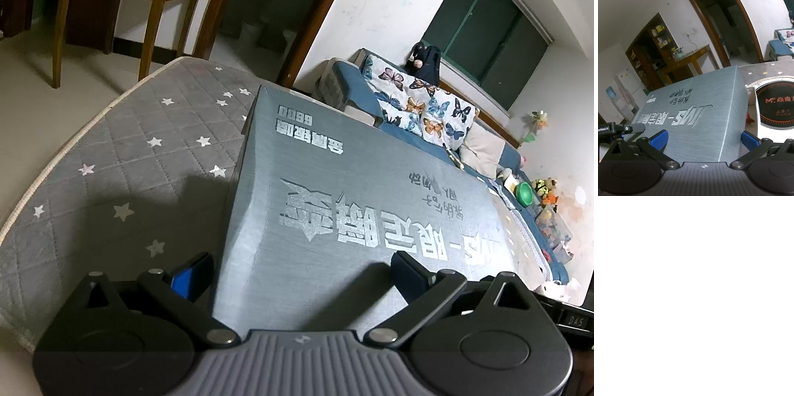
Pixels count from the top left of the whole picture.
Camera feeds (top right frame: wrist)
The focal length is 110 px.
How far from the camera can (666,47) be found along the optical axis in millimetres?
2806

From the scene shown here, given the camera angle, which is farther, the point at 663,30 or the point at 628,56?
the point at 628,56

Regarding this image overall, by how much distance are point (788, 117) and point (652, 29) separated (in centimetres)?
330.6

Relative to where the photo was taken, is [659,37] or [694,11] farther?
[659,37]

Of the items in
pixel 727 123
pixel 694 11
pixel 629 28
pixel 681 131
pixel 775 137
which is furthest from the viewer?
pixel 629 28

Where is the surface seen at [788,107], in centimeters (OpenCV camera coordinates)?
(26.7, 2.3, 24.2)

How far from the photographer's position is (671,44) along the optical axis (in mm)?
2641

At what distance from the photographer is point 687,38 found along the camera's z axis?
2234mm

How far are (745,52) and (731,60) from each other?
0.56 meters

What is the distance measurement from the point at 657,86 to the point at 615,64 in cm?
188.6

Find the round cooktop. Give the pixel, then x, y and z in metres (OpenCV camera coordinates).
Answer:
(784, 104), at (0.265, 0.015, 0.259)

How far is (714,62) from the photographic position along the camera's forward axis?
2.31 m

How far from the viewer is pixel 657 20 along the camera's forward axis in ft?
7.29

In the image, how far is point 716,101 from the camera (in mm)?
137

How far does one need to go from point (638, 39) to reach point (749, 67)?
3.60 meters

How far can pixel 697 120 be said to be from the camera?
13.5 centimetres

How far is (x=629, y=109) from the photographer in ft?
11.01

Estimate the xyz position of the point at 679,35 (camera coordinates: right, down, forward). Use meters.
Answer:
(-0.392, -1.431, 2.269)
